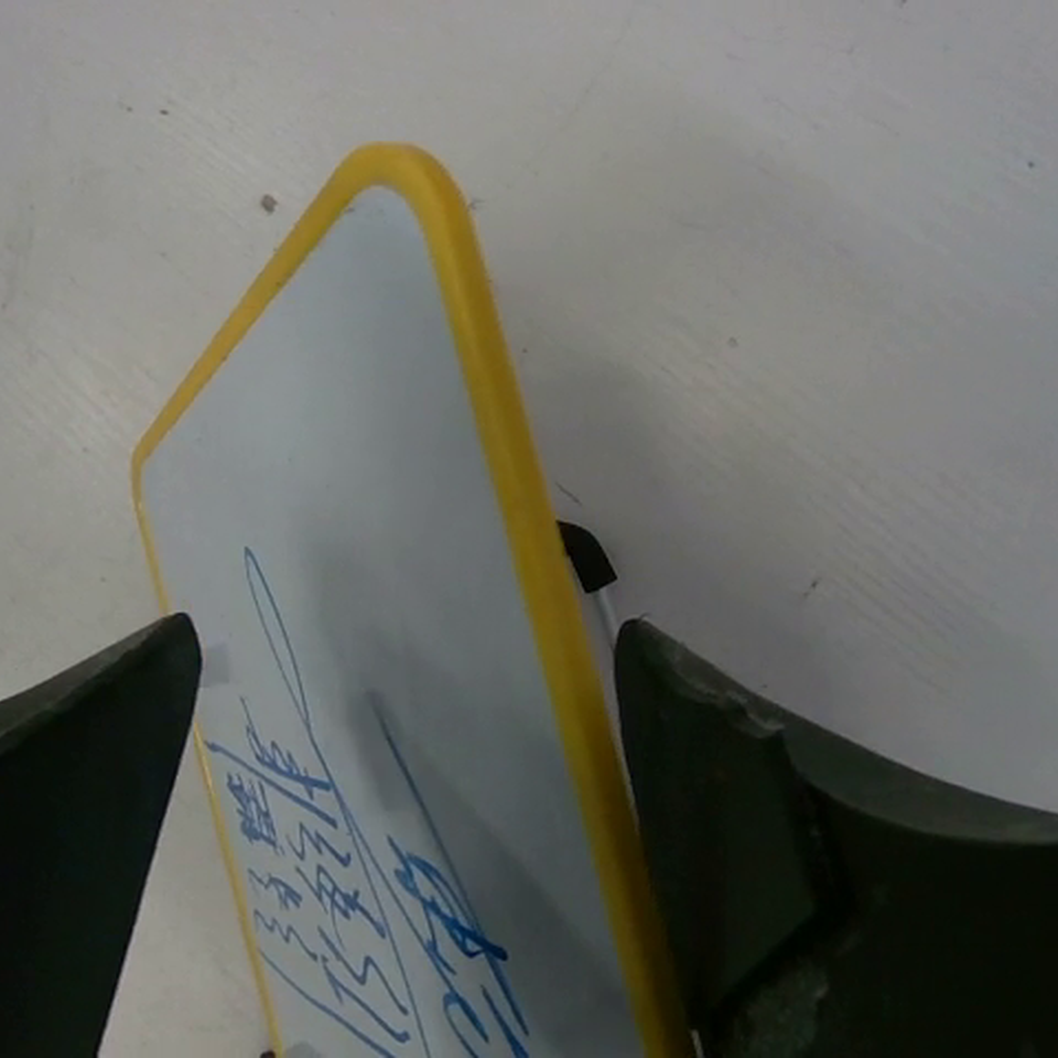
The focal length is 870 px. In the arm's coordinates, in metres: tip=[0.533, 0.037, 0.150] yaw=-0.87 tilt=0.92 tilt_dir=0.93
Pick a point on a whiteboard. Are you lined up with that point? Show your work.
Whiteboard: at (424, 816)
Going straight down, the gripper lands at: (405, 638)
Error right in the image: about 0.001 m
Error up in the image: about -0.033 m
Image right, in the arm's axes = (cos(yaw), sin(yaw)) = (cos(-0.87), sin(-0.87)) = (0.645, -0.764)
Image up, in the arm's axes = (-sin(yaw), cos(yaw)) = (0.764, 0.645)
Move = error right * image right + error up * image up = 0.001 * (0.645, -0.764) + (-0.033) * (0.764, 0.645) = (-0.025, -0.022) m
New position = tip + move = (0.533, 0.037) + (-0.025, -0.022) = (0.508, 0.015) m
Distance to move = sqrt((-0.025)^2 + (-0.022)^2) = 0.033 m
Lined up (within 0.02 m)? 0.033 >= 0.02, so no
